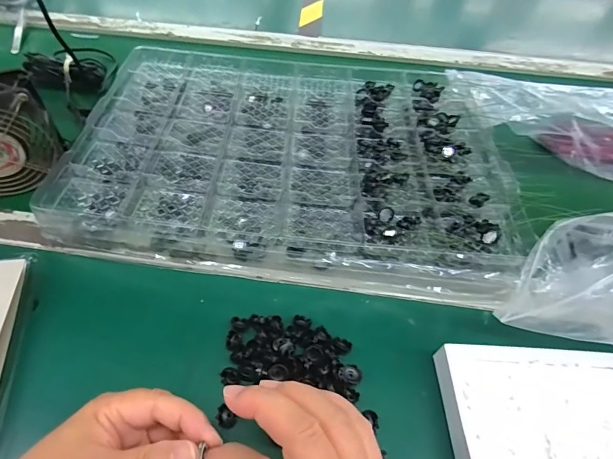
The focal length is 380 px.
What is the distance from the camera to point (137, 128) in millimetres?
426

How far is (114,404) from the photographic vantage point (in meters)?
0.206

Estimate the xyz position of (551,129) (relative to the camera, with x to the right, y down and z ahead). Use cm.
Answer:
(31.2, -12.9, 53.1)

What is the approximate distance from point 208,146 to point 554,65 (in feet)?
1.950

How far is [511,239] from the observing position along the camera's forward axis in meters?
0.372

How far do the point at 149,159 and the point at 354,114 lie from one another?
25.1 centimetres

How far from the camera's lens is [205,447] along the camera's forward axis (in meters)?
0.192

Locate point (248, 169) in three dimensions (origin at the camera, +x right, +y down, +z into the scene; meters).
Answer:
(-0.063, -0.064, 0.405)

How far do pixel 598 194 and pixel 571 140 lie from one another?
97 millimetres

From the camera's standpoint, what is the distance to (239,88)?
0.496 m

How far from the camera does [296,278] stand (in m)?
0.365

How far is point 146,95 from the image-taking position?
1.541 feet

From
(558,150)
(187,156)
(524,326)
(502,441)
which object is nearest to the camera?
(502,441)

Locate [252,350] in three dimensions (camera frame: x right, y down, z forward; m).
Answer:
(-0.044, 0.097, 0.307)

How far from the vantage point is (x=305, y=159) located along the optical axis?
429 millimetres

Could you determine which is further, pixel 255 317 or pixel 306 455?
pixel 255 317

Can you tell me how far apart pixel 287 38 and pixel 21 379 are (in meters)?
0.613

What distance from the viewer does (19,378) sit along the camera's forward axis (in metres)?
0.275

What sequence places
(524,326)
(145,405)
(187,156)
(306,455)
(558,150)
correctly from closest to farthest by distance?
(306,455), (145,405), (524,326), (187,156), (558,150)

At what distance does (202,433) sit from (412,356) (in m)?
0.195

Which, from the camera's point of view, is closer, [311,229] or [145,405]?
[145,405]

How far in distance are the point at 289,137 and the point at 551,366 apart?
1.080 feet

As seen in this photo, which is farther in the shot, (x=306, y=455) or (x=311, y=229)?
(x=311, y=229)
